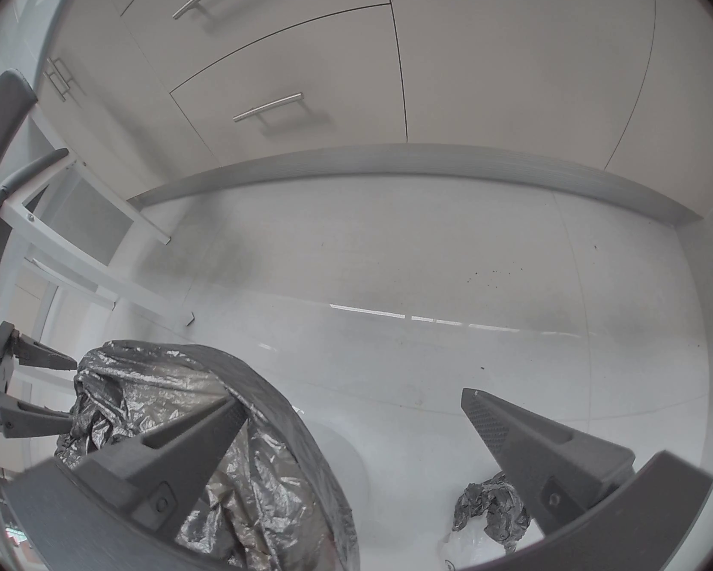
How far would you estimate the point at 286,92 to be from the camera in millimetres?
296

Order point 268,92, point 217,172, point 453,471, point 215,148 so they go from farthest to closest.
point 217,172 > point 215,148 > point 268,92 > point 453,471

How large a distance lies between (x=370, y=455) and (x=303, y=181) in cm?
59.0

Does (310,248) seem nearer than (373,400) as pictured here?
No

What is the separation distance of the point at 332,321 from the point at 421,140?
13.57 inches

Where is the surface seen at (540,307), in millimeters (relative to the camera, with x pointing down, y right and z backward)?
(34, 285, -284)

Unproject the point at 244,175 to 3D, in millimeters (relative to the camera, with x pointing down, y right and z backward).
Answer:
(-320, -323, -563)

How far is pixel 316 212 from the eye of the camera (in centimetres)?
46.7

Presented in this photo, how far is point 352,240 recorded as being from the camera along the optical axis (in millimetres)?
410

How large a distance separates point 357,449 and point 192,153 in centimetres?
72.3

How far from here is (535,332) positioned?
0.892 feet

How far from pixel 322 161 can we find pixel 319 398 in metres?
0.492

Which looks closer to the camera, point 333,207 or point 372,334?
point 372,334

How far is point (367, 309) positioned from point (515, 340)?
8.90 inches

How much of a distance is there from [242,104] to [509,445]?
1.791 ft

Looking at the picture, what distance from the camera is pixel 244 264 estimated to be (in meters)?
0.448

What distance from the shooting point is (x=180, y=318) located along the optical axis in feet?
1.268

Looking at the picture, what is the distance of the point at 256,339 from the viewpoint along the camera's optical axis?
1.184 ft

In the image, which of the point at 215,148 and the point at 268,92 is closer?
the point at 268,92

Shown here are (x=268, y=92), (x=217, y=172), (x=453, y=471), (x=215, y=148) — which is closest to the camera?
(x=453, y=471)

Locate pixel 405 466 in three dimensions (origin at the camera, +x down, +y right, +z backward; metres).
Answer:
(0.236, 0.065, -0.237)

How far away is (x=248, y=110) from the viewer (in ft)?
1.057

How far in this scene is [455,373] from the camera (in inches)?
10.90
